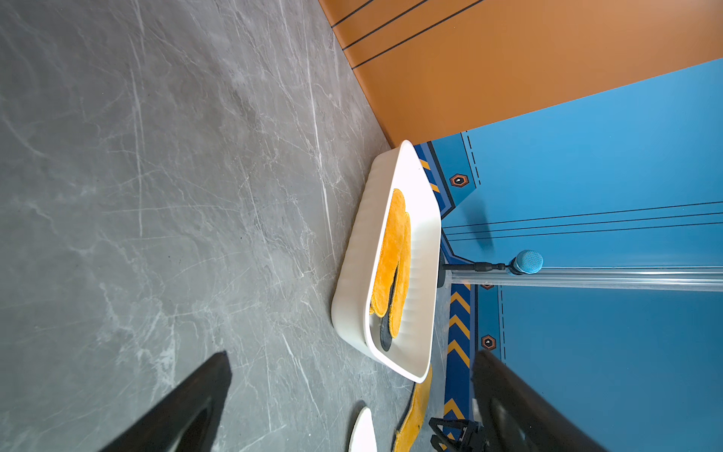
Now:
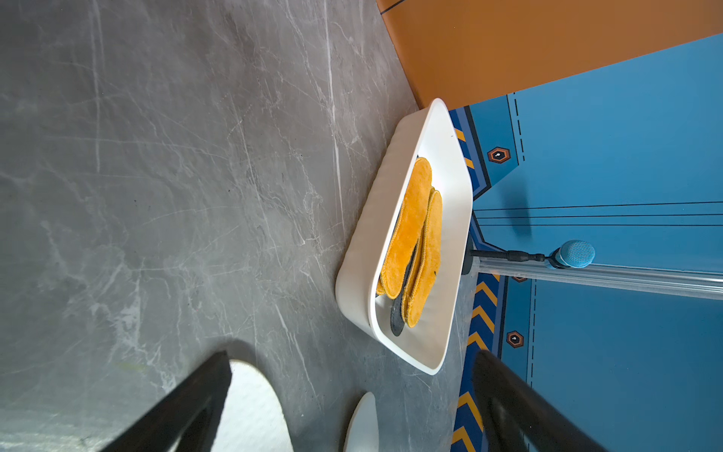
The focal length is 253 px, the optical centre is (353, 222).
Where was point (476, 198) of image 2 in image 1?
[443, 217]
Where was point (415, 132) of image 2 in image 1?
[390, 170]
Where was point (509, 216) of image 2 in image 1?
[473, 231]
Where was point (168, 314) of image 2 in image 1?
[197, 352]
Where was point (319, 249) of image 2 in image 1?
[315, 279]
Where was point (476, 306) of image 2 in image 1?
[452, 316]
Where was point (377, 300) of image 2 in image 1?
[369, 319]
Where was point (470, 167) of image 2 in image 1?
[436, 191]
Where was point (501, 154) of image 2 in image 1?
[460, 179]
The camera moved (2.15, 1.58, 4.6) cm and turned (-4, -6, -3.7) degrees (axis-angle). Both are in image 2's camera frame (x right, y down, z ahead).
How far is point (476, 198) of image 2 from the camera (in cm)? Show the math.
Match in image 1: (443, 217)
Lens distortion: small
With the camera's turn undone = (443, 217) rotated by (4, 6, 3.7) degrees = (475, 206)
Shift in y = 206 - 198 = 8 px, too small to triangulate
Depth ~ 68.6 cm
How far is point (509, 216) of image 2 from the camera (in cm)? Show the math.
Match in image 1: (473, 231)
Lens distortion: small
With the camera's turn undone = (473, 231) rotated by (4, 6, 3.7) degrees = (507, 222)
Shift in y = 222 - 216 = 6 px, too small to triangulate
Depth ~ 69.3 cm
